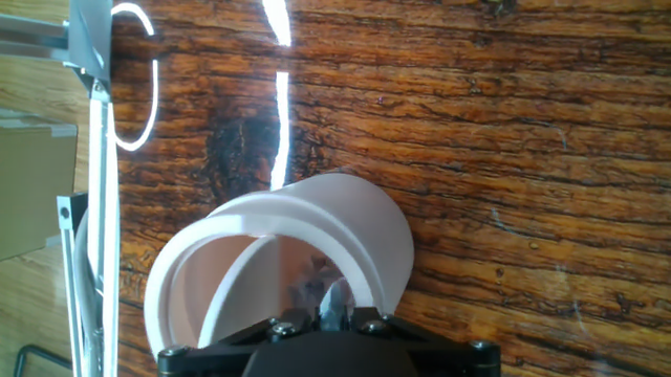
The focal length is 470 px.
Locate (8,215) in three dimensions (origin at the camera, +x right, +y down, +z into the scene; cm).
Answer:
(-98.3, 9.4, 141.6)

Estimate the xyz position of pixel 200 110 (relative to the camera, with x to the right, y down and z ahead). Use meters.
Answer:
(-0.125, -0.067, 0.430)

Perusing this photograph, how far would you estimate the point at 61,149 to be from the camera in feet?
4.907

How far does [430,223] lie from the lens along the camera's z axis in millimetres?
382

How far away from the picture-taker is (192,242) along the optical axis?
0.253m

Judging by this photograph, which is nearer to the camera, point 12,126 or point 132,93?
point 132,93

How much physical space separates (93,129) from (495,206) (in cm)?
38.5

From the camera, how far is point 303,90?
397mm

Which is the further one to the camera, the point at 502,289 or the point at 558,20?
the point at 502,289

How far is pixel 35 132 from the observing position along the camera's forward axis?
4.580 ft

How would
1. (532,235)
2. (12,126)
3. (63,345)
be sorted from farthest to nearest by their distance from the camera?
1. (63,345)
2. (12,126)
3. (532,235)

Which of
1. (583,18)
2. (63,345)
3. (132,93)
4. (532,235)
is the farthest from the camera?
(63,345)

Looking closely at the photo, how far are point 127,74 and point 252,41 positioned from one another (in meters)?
0.133

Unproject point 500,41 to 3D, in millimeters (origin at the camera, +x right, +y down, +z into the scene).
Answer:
(117, -103, 344)

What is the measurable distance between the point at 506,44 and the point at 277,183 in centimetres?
21.6

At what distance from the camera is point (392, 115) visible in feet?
1.238

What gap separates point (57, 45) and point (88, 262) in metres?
0.232

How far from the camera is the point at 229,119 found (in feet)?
1.387

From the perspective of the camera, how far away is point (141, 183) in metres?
0.465

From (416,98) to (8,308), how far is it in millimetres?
1978

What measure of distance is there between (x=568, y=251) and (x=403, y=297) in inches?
5.25

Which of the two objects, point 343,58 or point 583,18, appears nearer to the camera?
point 583,18

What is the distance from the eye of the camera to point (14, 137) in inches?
52.85
